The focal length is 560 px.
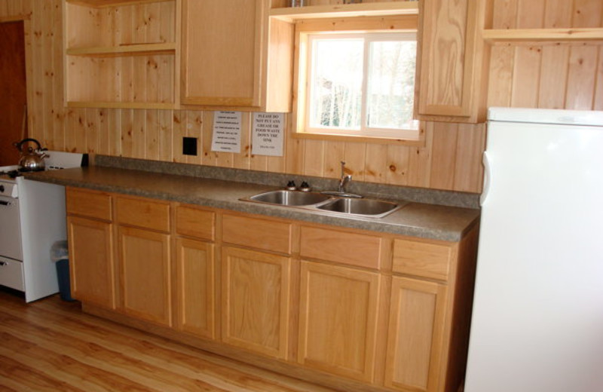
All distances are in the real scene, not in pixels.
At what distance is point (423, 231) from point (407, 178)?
2.22ft

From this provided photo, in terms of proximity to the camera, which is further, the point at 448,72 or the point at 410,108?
the point at 410,108

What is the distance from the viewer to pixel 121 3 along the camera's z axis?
12.1 ft

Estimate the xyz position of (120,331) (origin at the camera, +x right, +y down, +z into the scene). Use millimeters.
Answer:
(-1080, 809, 3334)

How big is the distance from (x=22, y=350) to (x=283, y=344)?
58.1 inches

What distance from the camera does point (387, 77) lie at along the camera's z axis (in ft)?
10.0

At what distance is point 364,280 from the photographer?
2.51 metres

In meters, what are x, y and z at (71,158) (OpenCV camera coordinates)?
(-1.68, -0.27, 4.07)

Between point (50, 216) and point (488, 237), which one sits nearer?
point (488, 237)

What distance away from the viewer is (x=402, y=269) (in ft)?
7.91

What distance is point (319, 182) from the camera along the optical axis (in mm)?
3227

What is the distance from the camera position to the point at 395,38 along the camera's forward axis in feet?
9.80

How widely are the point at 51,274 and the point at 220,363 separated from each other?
1559 millimetres

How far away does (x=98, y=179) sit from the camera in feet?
11.2

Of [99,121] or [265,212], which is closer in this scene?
[265,212]

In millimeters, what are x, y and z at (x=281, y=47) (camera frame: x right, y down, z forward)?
(-109, -814, 3047)

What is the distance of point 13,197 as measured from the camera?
3572 mm

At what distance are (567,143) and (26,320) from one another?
3.17 metres

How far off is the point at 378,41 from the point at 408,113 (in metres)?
0.43

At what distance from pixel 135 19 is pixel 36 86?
1111 mm

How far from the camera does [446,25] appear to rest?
97.5 inches

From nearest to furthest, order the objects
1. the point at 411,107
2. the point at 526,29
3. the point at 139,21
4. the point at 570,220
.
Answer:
1. the point at 570,220
2. the point at 526,29
3. the point at 411,107
4. the point at 139,21

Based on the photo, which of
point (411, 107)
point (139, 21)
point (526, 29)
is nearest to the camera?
point (526, 29)
